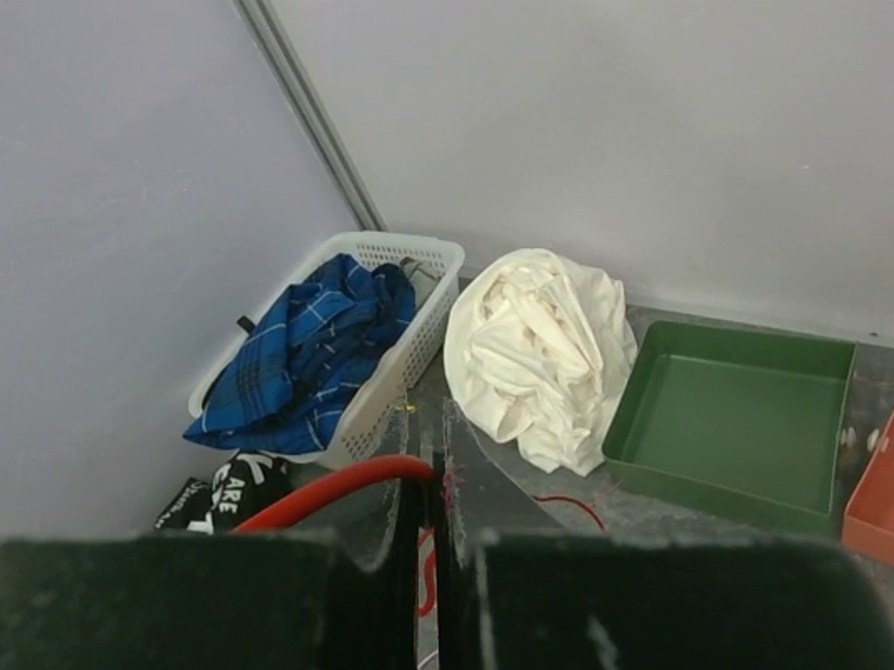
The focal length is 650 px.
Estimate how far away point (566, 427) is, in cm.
67.3
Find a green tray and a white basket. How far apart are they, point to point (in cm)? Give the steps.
Green tray: pixel (728, 420), depth ≈ 66.4 cm
White basket: pixel (361, 429), depth ≈ 74.9 cm
Gap in the image plane ≈ 38.5 cm
Depth gap = 74.9 - 66.4 = 8.5 cm
Distance = sqrt(gap in the image plane^2 + depth gap^2) = sqrt(38.5^2 + 8.5^2) = 39.4 cm
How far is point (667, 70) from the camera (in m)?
0.60
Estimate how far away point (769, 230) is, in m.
0.67
